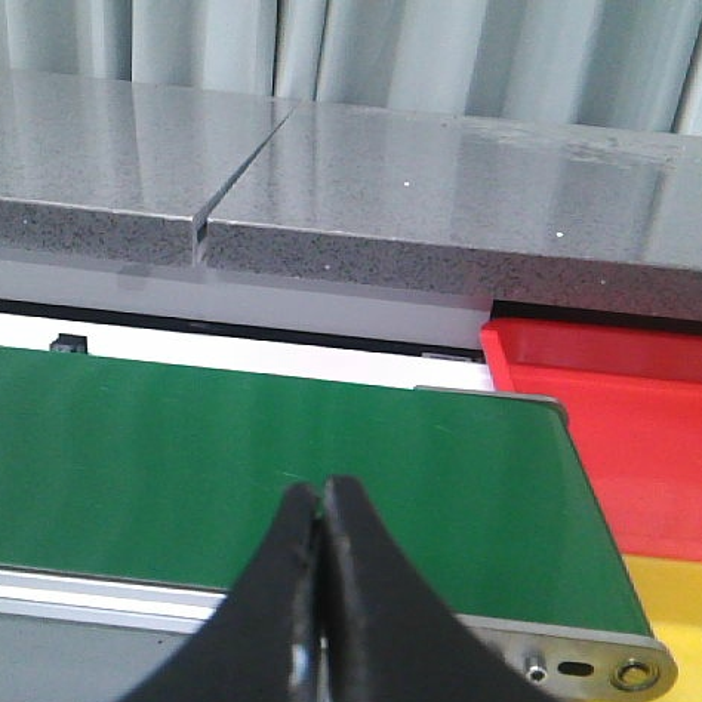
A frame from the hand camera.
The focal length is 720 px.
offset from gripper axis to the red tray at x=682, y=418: 245mm to the right, then 152mm down
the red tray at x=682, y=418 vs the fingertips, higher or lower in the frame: higher
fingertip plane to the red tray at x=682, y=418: 342mm
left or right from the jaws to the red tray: right
